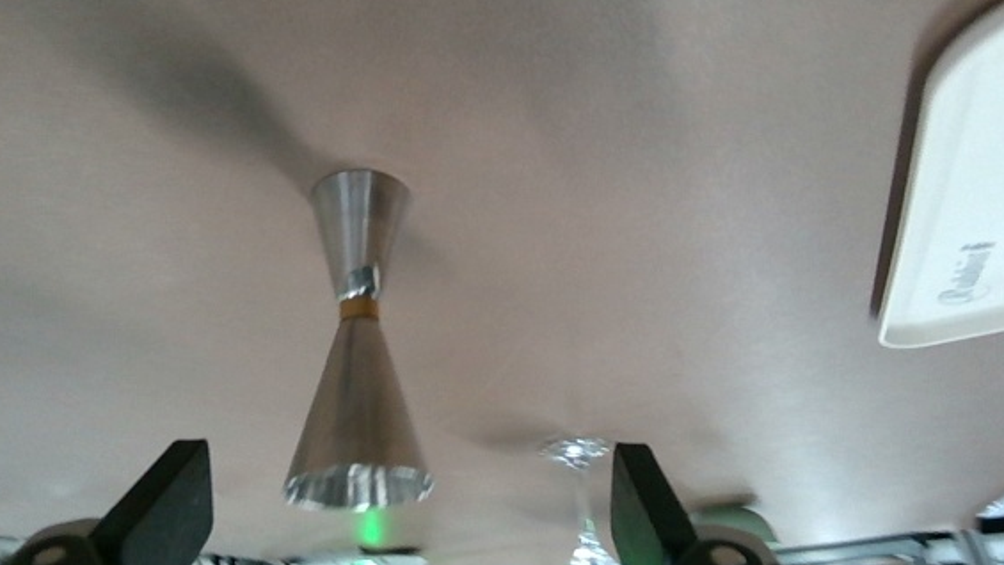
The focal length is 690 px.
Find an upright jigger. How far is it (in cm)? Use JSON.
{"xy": [356, 343], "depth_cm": 23.8}
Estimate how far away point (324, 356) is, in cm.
41.8
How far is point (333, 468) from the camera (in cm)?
20.2
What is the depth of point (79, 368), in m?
0.410
